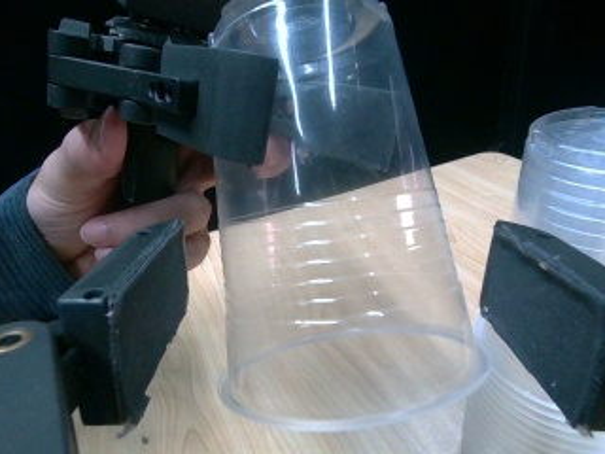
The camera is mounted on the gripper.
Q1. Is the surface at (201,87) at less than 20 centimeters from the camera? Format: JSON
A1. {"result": true}

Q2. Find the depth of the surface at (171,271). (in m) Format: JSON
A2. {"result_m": 0.107}

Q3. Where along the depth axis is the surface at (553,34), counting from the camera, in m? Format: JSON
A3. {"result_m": 1.207}

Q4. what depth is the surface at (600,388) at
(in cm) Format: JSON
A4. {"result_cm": 8.3}

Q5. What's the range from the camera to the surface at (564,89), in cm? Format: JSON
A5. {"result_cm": 125.7}

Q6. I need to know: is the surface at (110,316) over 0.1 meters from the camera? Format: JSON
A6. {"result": false}

